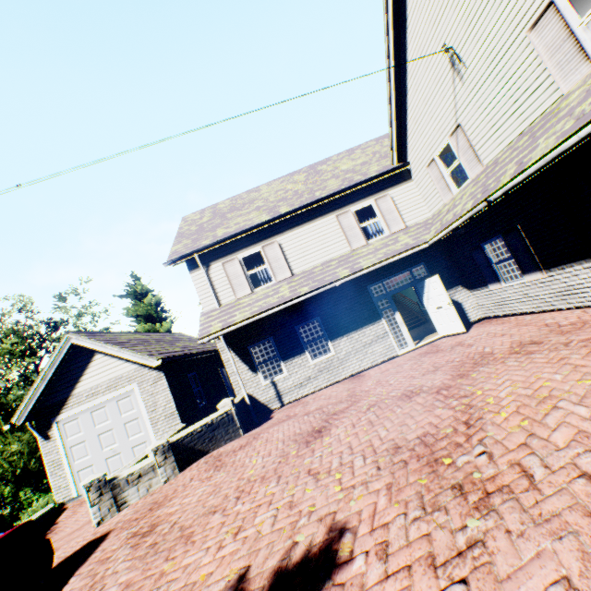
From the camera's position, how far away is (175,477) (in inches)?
278

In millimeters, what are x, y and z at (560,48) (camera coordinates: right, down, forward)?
(5155, -4797, 5738)

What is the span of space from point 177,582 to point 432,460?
10.4 feet

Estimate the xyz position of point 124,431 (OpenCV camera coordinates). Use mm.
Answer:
(-6540, 5200, 11281)

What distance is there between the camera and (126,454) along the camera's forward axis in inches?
440

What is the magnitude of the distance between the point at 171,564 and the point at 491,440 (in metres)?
4.13

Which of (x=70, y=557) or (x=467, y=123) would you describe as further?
(x=467, y=123)

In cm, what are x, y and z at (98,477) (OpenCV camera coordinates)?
(-427, 395, 639)

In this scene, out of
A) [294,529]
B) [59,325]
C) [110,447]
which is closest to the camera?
[294,529]

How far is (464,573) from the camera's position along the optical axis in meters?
2.04

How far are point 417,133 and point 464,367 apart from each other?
862 cm

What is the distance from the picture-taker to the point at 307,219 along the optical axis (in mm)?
12242

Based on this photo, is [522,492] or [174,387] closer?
[522,492]

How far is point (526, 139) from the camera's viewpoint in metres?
6.70

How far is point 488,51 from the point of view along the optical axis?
7.11 metres

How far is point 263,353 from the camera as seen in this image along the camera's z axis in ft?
39.1

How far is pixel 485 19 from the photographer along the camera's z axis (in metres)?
6.90

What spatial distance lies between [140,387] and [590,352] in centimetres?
1291

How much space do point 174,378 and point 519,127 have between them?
1375 centimetres

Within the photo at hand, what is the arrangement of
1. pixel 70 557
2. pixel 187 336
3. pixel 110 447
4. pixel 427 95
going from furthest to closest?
pixel 187 336
pixel 110 447
pixel 427 95
pixel 70 557

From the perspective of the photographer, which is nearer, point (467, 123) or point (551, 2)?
point (551, 2)

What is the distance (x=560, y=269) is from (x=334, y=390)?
7244 millimetres

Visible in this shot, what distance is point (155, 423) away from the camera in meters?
11.3
